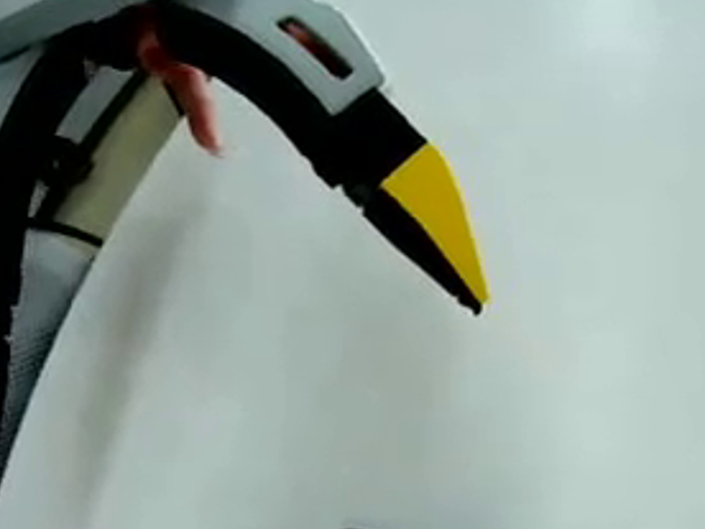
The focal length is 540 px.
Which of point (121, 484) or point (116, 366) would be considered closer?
point (121, 484)

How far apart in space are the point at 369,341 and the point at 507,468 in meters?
0.077

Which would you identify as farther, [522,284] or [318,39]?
[522,284]

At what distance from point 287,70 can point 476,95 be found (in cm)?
17.8

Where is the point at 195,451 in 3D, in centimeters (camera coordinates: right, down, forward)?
(-6.7, 7.5, 21.1)

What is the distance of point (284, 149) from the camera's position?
29.7cm

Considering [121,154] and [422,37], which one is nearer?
[422,37]

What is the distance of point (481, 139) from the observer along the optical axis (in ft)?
0.921

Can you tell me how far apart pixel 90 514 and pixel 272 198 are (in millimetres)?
177

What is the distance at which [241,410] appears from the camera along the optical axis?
218mm

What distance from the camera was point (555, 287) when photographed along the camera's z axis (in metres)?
0.226

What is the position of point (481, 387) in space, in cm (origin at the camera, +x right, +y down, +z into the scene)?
(5.1, 4.8, 20.7)

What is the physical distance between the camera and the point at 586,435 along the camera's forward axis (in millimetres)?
189

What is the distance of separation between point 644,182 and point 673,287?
64 mm

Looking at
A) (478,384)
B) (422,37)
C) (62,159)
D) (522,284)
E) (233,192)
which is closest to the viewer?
(478,384)

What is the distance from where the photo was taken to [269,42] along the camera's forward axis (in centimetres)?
15.1

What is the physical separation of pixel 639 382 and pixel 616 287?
0.045m

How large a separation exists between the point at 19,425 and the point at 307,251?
0.605 ft

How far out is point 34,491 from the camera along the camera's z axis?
213 mm

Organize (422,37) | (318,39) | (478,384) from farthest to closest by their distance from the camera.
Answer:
(422,37) → (478,384) → (318,39)

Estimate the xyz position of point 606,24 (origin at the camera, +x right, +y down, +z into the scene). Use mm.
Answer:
(174, -187, 338)

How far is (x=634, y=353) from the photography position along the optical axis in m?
0.204

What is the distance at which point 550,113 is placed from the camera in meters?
0.287
